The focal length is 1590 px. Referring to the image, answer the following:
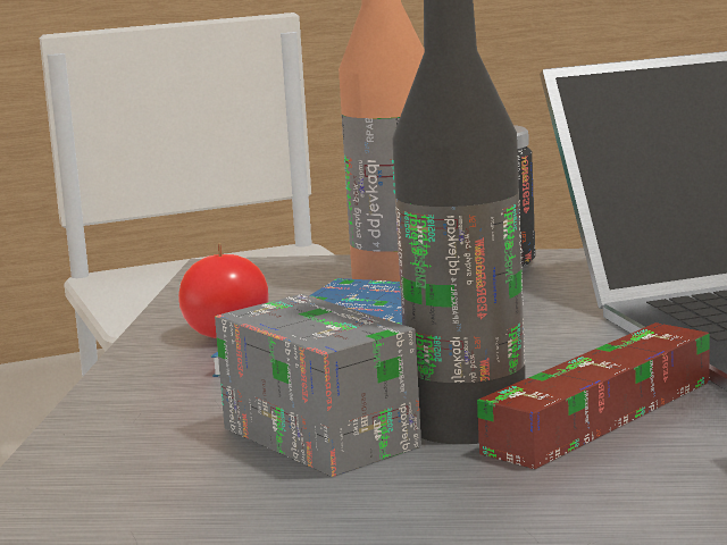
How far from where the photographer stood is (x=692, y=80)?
129.6 cm

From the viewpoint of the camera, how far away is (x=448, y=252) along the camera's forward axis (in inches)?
37.32

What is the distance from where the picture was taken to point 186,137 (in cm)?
259.8

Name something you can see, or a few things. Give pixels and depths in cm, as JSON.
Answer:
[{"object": "box", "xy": [591, 394], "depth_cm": 96.1}]

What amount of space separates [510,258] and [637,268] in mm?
296

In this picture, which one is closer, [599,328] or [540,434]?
[540,434]

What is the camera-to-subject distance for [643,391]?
100.3cm

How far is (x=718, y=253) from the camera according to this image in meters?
1.250

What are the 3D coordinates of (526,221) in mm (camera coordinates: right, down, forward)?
(140, -43, 1366)

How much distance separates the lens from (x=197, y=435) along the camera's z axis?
1.023 metres

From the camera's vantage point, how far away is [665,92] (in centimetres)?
128.7

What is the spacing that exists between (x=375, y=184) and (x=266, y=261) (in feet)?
0.672

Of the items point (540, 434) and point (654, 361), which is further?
point (654, 361)

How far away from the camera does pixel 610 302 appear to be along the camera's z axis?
1217mm

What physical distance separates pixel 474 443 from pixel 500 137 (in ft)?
0.620

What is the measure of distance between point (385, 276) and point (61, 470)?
40.2 centimetres

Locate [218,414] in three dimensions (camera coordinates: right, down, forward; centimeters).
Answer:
(-9.6, 9.5, 105.8)

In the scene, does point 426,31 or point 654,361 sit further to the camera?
point 654,361
